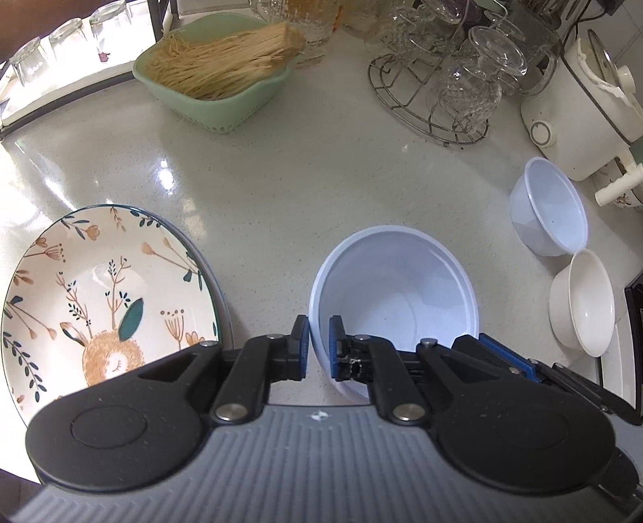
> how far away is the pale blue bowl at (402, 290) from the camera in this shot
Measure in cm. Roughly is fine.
About 21cm.
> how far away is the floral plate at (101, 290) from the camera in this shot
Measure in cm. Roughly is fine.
About 17cm.
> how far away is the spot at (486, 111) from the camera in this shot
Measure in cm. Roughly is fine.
About 24cm.
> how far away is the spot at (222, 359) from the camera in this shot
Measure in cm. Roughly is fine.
About 9cm.
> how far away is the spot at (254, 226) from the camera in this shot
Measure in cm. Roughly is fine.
About 23cm.
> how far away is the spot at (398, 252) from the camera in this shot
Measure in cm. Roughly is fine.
About 20cm.
